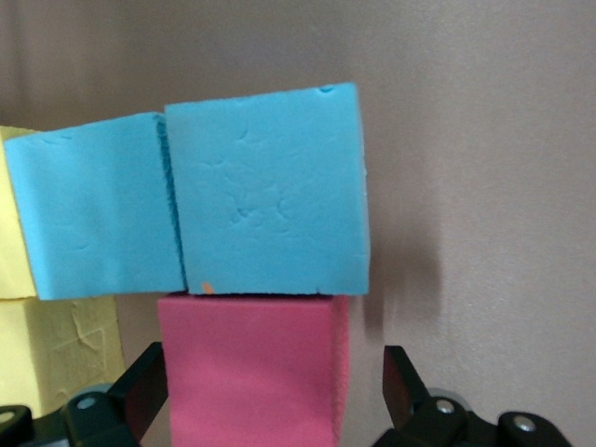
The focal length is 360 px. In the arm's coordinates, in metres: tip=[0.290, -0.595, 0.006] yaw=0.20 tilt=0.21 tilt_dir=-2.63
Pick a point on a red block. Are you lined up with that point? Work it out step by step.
Red block: pixel (251, 368)
Where the gripper would land: (278, 364)
Offset right in the picture ≈ 0.005 m, after correcting for the viewing angle (in raw pixels, the point is left of the landing spot)
Offset up in the picture ≈ 0.025 m
Picture right, in the arm's axes = (cos(yaw), sin(yaw)) = (cos(0.20), sin(0.20)) = (0.980, 0.199)
Picture up, in the arm's axes = (-sin(yaw), cos(yaw)) = (-0.199, 0.980)
Move = offset right * picture right + offset up * picture up = 0.005 * (0.980, 0.199) + 0.025 * (-0.199, 0.980) = (0.000, 0.025) m
Goal = tip + move = (0.290, -0.595) + (0.000, 0.025) = (0.290, -0.570) m
Length of the move = sqrt(0.000^2 + 0.025^2) = 0.025 m
Lined up (within 0.02 m)? 0.025 >= 0.02, so no
